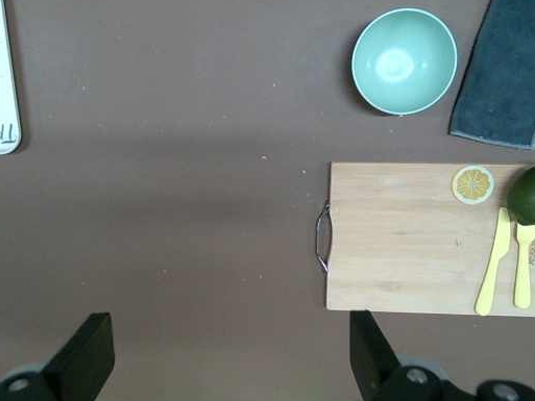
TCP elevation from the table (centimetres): 45.0
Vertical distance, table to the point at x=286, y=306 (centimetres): 0.0
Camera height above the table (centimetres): 59.8
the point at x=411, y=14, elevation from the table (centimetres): 3.8
